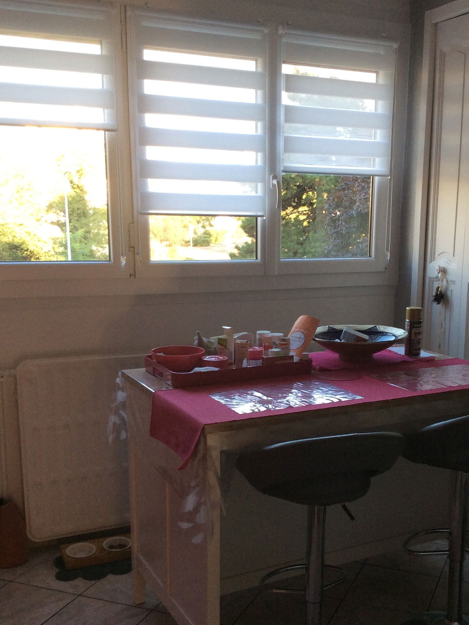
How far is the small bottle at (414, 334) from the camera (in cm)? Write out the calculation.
Edges: (415, 306), (412, 357)
Physical size ~ 21.4 cm
Apparent size = sqrt((415 - 412)**2 + (357 - 306)**2) = 51 px
Focal length ~ 780 px
Depth = focal length * physical size / apparent size = 780 * 21.4 / 51 = 327.3 cm
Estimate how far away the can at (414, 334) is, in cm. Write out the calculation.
Edges: (414, 306), (412, 357)
Physical size ~ 21.3 cm
Apparent size = sqrt((414 - 412)**2 + (357 - 306)**2) = 51 px
Depth = focal length * physical size / apparent size = 780 * 21.3 / 51 = 325.8 cm
